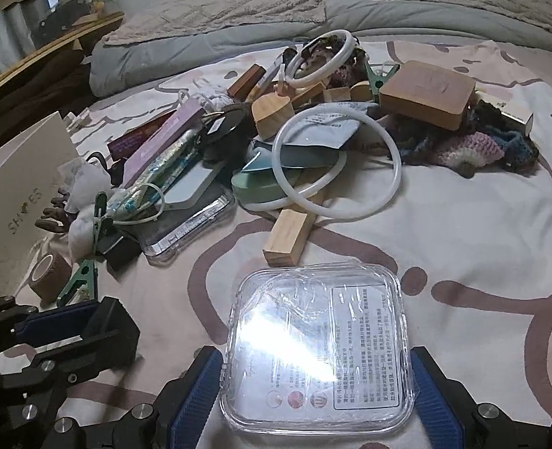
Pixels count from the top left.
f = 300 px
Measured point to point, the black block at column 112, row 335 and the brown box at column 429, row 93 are 9.7 inches apart.
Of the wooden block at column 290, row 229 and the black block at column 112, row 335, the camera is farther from the wooden block.
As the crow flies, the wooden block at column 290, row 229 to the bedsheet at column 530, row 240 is 5.5 inches.
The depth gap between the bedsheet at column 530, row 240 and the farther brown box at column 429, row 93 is 2.3 inches.
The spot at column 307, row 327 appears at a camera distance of 4.5 inches.
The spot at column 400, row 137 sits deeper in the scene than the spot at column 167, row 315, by 1.8 inches.
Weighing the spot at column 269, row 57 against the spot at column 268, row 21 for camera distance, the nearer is the spot at column 269, row 57.
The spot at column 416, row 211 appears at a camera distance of 6.4 inches.
